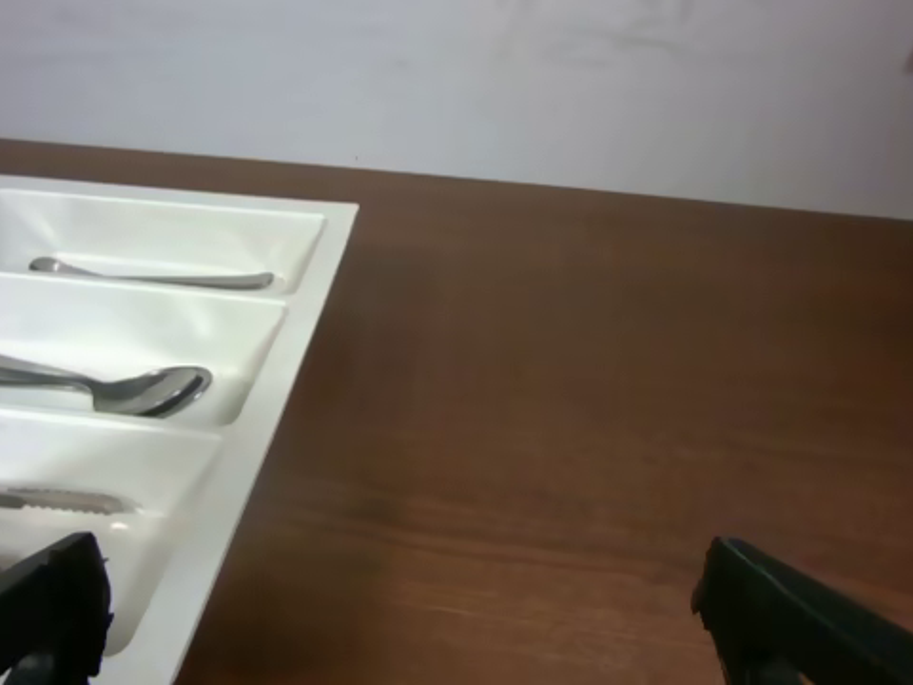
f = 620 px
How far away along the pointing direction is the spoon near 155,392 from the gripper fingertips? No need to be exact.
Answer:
Approx. 21 centimeters.
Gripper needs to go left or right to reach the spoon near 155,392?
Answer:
Left.
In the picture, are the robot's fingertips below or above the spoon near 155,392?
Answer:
Below.
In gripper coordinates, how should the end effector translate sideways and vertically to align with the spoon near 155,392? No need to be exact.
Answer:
13 centimeters to the left, then 9 centimeters down.
